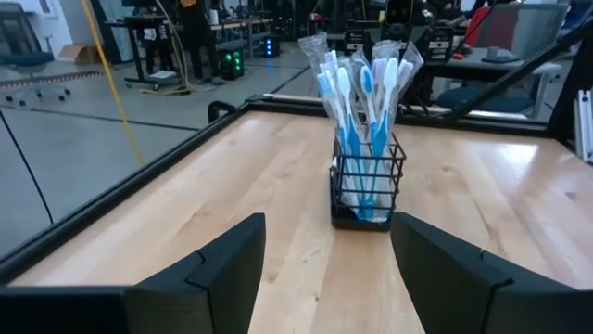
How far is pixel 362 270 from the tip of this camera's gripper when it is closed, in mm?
233

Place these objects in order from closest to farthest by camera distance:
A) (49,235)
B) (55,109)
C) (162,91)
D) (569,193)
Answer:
1. (49,235)
2. (569,193)
3. (55,109)
4. (162,91)

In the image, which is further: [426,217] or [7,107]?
[7,107]

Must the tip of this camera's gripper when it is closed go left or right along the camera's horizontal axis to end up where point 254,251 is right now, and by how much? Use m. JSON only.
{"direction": "left", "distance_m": 0.023}

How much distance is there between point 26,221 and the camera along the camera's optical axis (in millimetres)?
1665

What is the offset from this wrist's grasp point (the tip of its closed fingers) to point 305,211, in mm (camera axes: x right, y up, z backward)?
(-1, -37, -299)

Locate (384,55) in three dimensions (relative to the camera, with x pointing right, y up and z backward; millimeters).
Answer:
(97, 129, -335)

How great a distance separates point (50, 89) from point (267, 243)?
203.12 inches

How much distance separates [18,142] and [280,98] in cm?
300.3

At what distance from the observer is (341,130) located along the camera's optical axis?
343 millimetres

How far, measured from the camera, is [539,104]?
74.49 inches

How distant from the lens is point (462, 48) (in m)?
1.284

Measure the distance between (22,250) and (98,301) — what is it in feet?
1.299

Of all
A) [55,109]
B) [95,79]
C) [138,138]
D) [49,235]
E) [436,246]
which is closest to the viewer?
[436,246]

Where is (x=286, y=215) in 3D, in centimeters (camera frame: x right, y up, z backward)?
(-1.6, -6.1, -40.0)

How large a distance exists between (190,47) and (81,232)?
14.894 feet

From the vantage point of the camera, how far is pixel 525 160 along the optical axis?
1.817ft

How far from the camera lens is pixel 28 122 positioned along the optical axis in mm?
3062

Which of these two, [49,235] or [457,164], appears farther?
[457,164]

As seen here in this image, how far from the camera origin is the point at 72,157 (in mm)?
2381

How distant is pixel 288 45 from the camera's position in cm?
569.1

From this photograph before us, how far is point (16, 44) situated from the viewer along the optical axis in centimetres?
381.7

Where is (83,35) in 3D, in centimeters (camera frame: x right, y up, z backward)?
(-377.9, 235.5, -520.5)

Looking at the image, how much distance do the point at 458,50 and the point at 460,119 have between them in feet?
2.571

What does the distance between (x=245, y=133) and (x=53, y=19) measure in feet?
20.823

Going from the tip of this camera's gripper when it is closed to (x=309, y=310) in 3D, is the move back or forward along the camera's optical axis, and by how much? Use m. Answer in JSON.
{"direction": "forward", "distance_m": 0.166}

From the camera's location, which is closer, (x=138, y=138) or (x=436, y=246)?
(x=436, y=246)
